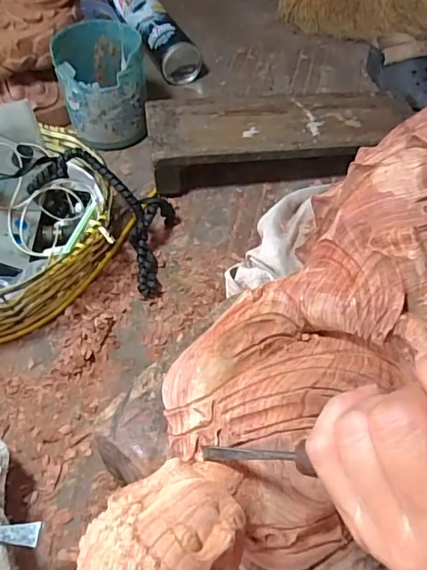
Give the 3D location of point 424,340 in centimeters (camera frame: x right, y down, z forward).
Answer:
(11.3, 2.9, 26.6)

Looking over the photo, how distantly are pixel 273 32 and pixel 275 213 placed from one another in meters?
0.52

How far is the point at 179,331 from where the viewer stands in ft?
1.60

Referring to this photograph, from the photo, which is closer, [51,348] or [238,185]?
[51,348]

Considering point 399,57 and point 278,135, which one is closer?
point 278,135

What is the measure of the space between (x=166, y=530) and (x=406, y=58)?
26.52 inches

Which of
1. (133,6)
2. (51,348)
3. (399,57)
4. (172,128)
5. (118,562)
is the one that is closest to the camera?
(118,562)

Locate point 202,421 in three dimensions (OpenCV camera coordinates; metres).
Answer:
(-0.006, 0.072, 0.267)

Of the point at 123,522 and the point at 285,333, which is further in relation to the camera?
the point at 285,333

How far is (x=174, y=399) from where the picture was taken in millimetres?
277

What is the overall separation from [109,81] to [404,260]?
533 millimetres

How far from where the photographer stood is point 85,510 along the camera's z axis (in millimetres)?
395

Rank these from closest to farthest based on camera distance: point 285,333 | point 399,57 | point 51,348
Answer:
point 285,333, point 51,348, point 399,57

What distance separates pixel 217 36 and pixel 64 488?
2.322 ft

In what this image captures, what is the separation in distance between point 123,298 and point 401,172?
322 millimetres

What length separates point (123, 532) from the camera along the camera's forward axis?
0.21 meters

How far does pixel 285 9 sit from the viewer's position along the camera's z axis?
85.3 centimetres

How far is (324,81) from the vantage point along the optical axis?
0.76 metres

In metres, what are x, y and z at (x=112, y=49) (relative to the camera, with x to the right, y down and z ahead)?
(-0.129, -0.302, 0.625)

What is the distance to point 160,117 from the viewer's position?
0.58 meters

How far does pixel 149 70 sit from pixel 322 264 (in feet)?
1.81

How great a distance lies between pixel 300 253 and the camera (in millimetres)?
388

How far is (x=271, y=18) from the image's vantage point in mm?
854
